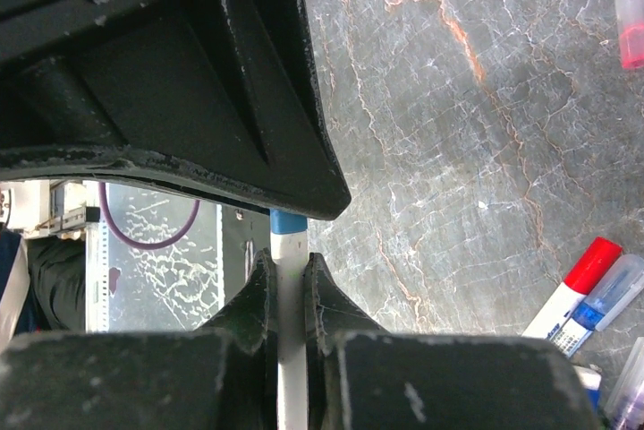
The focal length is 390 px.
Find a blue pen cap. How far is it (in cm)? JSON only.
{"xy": [626, 270], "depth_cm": 19.1}
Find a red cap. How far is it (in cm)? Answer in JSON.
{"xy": [592, 266], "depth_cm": 19.8}
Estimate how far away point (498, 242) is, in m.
0.24
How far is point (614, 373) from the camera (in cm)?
19.9
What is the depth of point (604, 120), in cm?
20.5
